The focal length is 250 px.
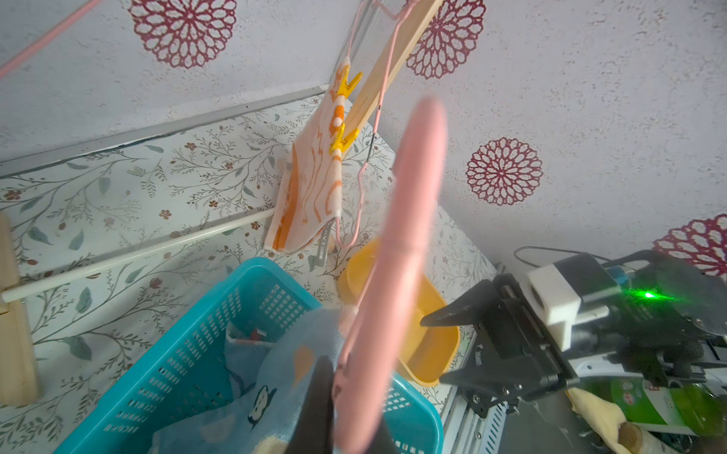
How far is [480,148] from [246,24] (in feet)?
1.996

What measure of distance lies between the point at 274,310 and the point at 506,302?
0.301 meters

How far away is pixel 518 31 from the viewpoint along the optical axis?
53.0 centimetres

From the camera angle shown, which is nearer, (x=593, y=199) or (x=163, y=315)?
(x=163, y=315)

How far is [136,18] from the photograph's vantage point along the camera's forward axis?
1.207 ft

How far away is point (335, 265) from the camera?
49.4 cm

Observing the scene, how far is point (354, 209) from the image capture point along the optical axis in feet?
1.897

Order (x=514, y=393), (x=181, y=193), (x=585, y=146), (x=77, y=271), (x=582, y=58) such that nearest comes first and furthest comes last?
(x=514, y=393)
(x=77, y=271)
(x=181, y=193)
(x=582, y=58)
(x=585, y=146)

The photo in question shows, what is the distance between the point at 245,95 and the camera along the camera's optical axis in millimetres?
614

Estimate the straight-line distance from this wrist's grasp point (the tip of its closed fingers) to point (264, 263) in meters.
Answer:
0.269

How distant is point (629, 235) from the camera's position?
22.16 inches

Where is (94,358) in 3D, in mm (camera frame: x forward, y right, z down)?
(306, -303, 152)

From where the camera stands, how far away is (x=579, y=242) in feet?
2.057

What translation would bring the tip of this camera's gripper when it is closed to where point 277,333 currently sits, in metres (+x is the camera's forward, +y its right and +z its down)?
(0.302, -0.107, 0.108)

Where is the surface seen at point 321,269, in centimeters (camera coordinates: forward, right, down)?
(47.7, -4.6, 7.9)

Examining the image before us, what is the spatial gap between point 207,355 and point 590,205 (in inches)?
32.14

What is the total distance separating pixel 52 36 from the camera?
0.307 m

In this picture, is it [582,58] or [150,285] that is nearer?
[150,285]

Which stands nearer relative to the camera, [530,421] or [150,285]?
[150,285]

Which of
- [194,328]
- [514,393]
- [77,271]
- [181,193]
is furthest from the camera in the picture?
[181,193]

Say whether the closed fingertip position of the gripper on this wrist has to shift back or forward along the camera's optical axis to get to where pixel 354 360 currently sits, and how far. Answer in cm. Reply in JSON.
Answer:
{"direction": "back", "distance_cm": 2.0}

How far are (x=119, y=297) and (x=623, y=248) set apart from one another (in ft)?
3.184

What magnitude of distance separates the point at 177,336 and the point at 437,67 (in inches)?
29.70

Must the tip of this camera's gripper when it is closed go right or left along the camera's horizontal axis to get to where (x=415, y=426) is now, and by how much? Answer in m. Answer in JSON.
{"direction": "right", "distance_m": 0.098}

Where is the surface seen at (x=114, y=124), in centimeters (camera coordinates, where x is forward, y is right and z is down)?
(44.5, -40.5, -16.5)

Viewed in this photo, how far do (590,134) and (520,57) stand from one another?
21.2 centimetres

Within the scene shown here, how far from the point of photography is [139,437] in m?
0.291
